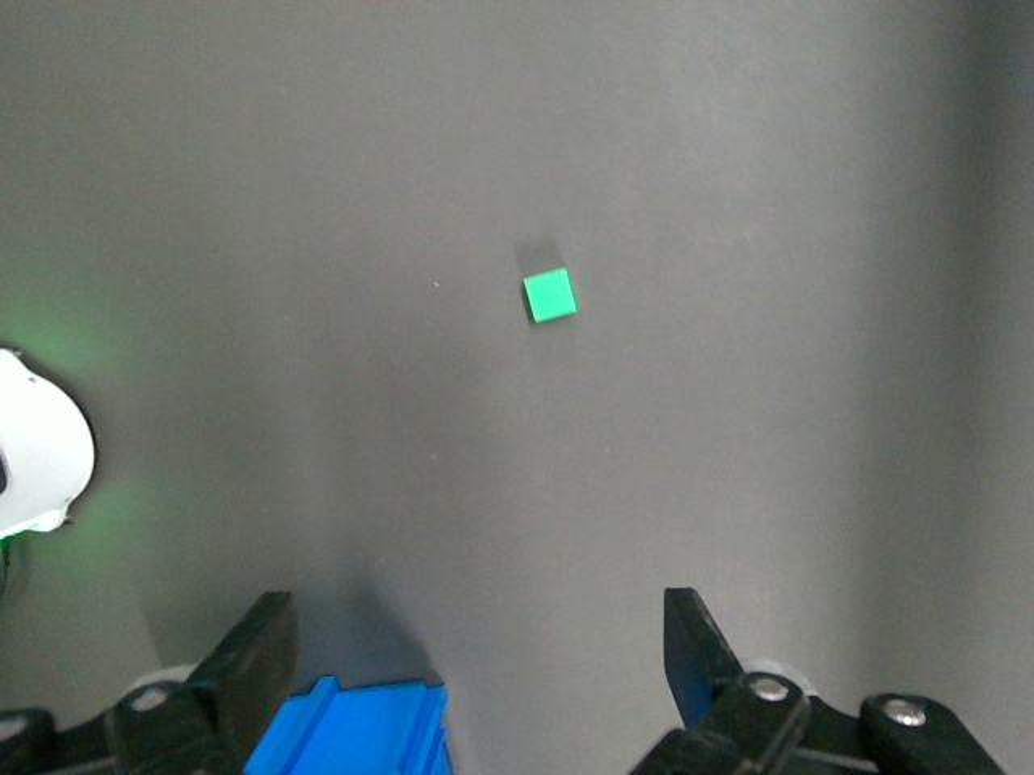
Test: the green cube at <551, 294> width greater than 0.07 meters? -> No
